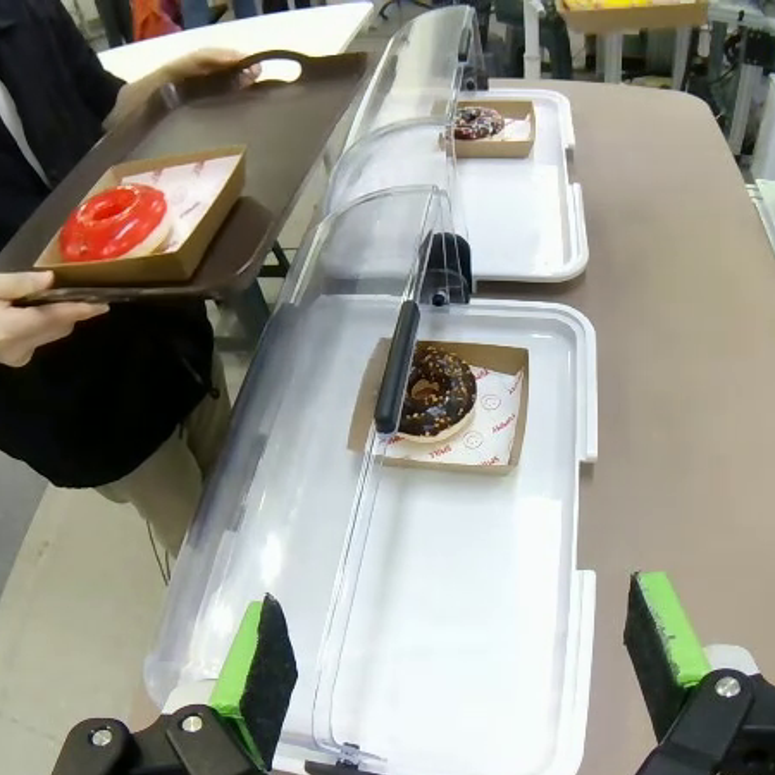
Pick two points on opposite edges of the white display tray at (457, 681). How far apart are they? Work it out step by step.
Physical span ≈ 30.2 cm
Opposite edges: (199, 532), (575, 557)
Span in pixels = √((575 - 199)² + (557 - 532)²) = 377 px
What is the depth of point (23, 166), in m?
0.48
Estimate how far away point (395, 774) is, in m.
0.38
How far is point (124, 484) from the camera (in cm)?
76.5
